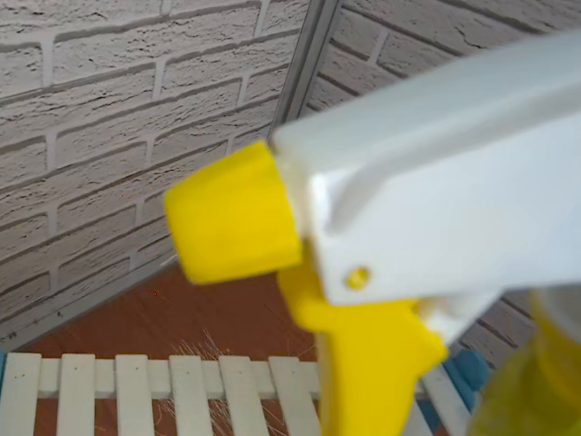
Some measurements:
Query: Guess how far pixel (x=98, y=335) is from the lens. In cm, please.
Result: 56.9 cm or so.
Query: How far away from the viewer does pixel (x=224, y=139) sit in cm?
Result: It's 70.2 cm away.
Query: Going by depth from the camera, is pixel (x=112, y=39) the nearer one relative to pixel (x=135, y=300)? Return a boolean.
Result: true
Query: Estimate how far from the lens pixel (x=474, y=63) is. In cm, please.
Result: The camera is 8.8 cm from pixel (x=474, y=63).
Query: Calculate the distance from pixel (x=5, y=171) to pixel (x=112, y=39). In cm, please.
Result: roughly 16.4 cm
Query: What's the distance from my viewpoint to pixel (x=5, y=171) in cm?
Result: It's about 41.4 cm away.
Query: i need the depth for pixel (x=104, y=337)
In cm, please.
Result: Its depth is about 57.0 cm.
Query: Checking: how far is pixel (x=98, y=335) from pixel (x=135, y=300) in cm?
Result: Estimated: 7.7 cm.
